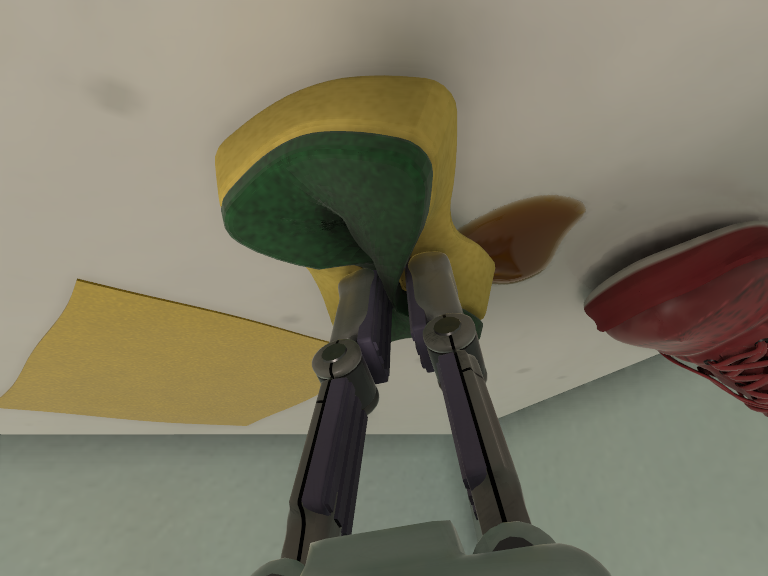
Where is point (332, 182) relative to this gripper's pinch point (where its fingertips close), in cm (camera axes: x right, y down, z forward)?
(-1.6, -3.2, -2.0)

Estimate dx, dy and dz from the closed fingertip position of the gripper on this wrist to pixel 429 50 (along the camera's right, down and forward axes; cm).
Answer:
(0.9, -7.6, 0.6)

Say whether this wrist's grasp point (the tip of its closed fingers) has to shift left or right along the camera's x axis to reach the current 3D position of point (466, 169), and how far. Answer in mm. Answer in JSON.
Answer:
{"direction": "right", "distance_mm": 28}

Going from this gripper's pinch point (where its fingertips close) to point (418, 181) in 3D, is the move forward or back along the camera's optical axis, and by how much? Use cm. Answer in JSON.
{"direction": "back", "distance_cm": 3.0}

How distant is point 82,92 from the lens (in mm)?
132

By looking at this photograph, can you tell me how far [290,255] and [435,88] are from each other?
5.5 centimetres

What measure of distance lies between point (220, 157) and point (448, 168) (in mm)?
61

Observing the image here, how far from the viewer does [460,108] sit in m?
0.155

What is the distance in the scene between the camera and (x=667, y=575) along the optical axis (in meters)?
0.431

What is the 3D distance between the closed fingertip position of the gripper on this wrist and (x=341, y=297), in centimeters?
1.7

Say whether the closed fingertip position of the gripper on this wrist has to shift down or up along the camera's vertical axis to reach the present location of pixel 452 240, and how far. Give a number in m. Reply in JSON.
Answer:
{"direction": "up", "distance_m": 0.021}

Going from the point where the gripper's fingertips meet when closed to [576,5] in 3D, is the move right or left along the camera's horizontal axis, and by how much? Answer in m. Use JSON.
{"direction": "right", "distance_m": 0.050}

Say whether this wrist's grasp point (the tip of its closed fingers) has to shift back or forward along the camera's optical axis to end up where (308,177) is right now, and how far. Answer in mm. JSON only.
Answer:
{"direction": "back", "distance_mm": 20}

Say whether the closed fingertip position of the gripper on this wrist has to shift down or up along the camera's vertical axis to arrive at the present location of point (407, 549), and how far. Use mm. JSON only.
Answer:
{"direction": "down", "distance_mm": 26}

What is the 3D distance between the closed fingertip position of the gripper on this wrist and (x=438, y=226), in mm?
28

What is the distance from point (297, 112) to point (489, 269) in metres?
0.087

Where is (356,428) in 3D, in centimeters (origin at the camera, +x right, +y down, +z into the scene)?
(-0.6, 3.0, 9.8)

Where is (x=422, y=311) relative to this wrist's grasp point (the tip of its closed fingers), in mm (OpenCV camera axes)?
(5, -1, -17)

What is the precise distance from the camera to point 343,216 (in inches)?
4.82

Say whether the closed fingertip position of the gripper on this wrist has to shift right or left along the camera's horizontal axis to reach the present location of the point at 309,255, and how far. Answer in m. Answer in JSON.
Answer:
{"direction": "left", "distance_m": 0.024}
